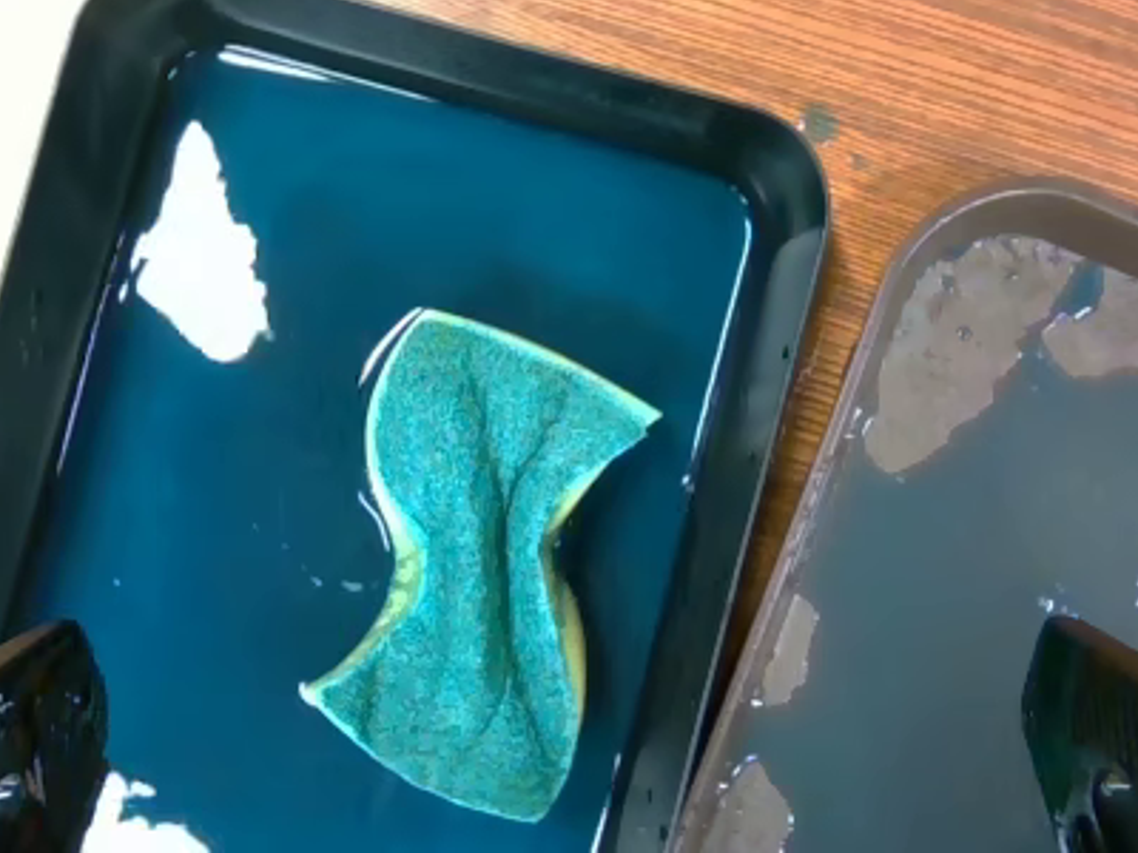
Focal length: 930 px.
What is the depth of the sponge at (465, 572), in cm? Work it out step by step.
Real span ≈ 11.3 cm
Edge pixels: (413, 785), (523, 340)
Apparent span = √((523 - 413)² + (785 - 340)²) = 458 px
Depth = focal length × real span / apparent span = 930 × 11.3 / 458 = 22.9 cm
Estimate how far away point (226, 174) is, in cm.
25.6
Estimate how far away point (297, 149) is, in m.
0.26
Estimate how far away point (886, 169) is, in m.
0.27
